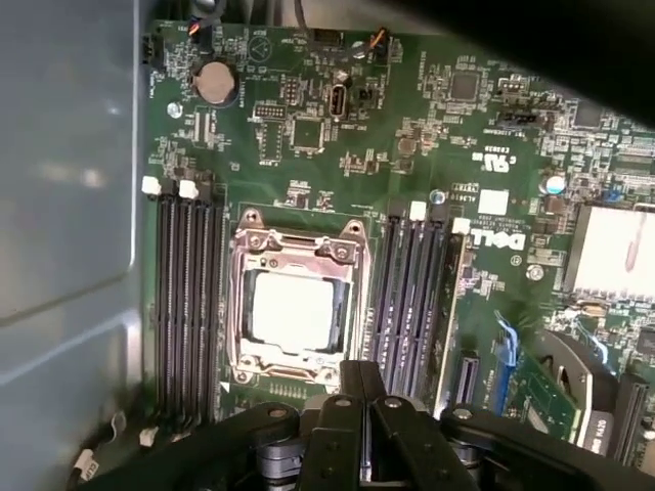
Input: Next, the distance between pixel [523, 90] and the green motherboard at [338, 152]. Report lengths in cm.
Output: Around 9.2 centimeters
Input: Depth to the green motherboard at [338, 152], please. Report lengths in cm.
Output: Around 20.5 centimeters
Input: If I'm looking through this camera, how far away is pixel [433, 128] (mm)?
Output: Around 197 millimeters
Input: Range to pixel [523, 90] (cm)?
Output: Around 18.8 centimeters
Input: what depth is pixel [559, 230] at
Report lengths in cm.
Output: Around 19.7 centimeters
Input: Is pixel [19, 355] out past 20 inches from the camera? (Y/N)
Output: N
